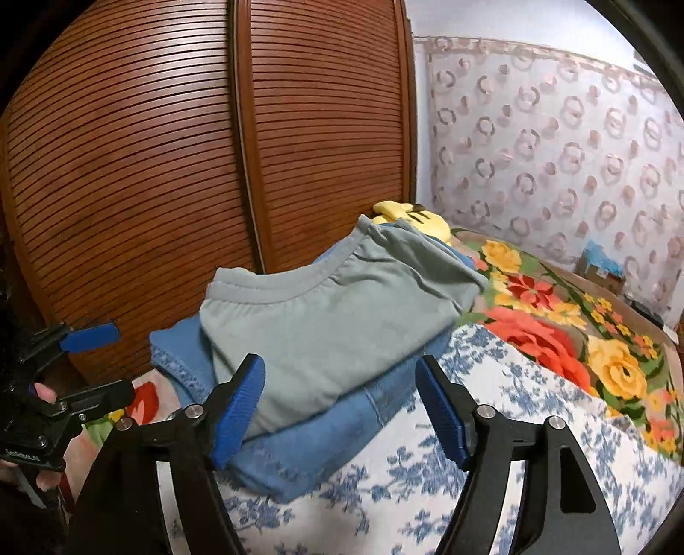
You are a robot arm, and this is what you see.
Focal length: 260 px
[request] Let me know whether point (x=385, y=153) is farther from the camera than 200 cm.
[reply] no
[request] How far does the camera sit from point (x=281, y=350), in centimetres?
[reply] approximately 18.0 cm
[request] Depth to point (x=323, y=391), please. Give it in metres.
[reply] approximately 0.155 m
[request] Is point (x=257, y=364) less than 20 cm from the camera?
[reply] yes
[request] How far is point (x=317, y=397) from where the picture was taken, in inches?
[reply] approximately 6.1 in
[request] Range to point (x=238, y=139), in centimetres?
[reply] approximately 62.3 cm
